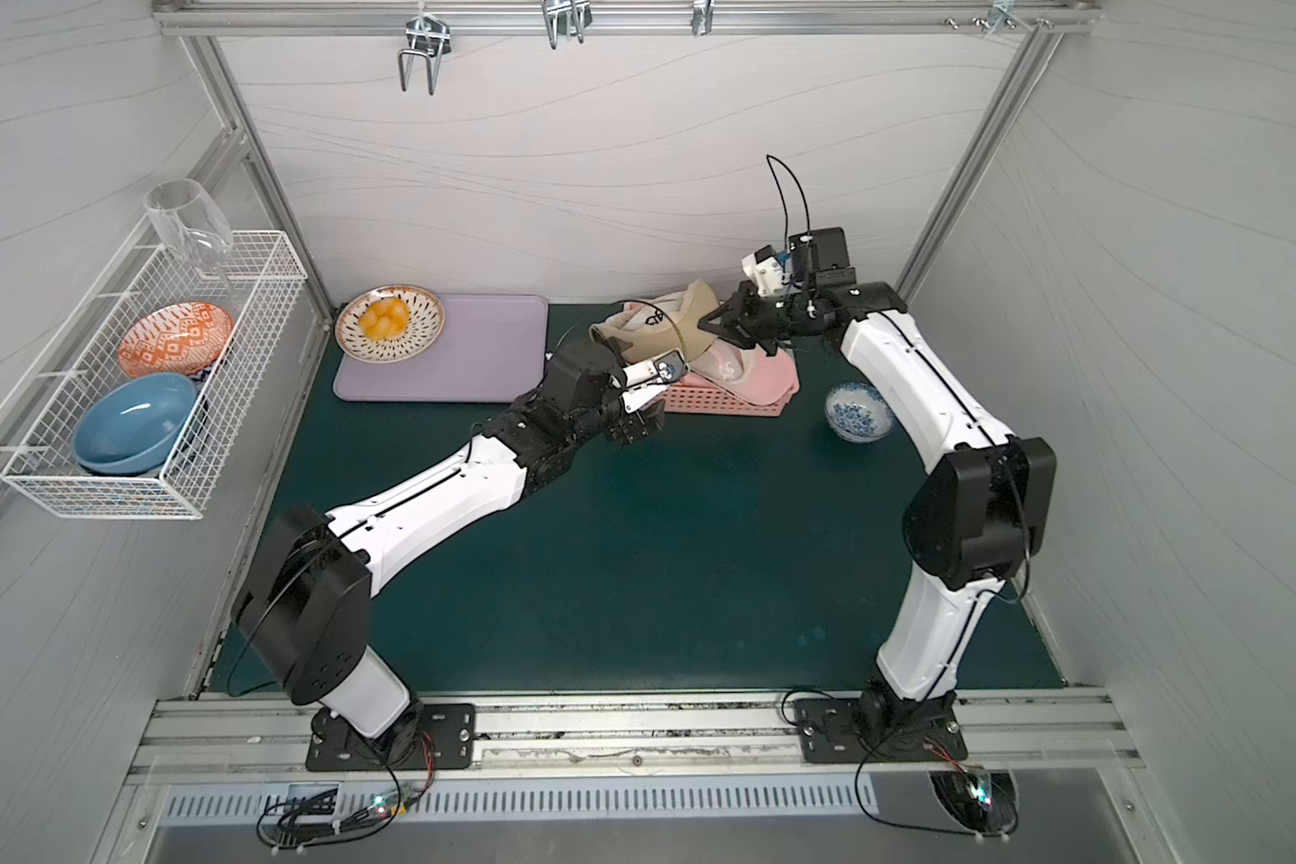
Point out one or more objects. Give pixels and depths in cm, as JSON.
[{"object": "front aluminium base rail", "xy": [682, 738], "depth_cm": 76.2}, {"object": "yellow fruit pieces", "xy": [388, 318], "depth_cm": 115.9}, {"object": "small metal hook", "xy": [702, 23], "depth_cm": 79.3}, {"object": "horizontal aluminium rail", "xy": [212, 12], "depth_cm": 81.4}, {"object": "double wire metal hook", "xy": [427, 35], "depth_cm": 79.4}, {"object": "clear drinking glass", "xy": [203, 234], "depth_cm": 69.9}]
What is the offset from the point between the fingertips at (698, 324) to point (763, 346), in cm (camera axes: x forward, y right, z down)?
-6.7, 7.6, 3.4
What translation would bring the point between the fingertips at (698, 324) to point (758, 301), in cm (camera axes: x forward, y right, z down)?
-9.3, 6.1, -2.4
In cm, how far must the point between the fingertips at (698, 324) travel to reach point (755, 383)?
19.8
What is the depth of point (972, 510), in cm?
49.9
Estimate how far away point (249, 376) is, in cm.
69.2
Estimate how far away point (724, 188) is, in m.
1.085
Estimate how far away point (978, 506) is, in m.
0.499
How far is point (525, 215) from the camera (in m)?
1.101
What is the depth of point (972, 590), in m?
0.547
